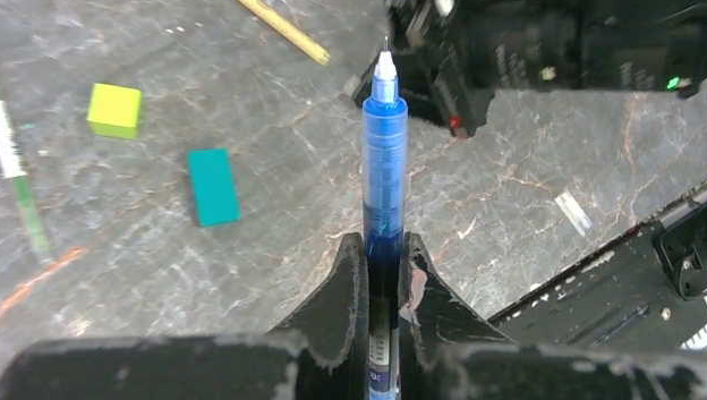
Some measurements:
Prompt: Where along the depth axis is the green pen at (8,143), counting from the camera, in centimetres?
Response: Looks like 30.1 centimetres.

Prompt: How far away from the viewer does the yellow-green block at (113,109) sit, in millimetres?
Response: Around 306 millimetres.

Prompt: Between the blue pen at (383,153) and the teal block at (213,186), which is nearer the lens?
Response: Pretty sure it's the blue pen.

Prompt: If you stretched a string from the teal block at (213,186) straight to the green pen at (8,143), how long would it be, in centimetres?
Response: approx 11.7 centimetres

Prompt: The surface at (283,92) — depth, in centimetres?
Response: Depth: 37.0 centimetres.

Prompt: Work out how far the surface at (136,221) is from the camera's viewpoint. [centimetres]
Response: 32.2 centimetres.

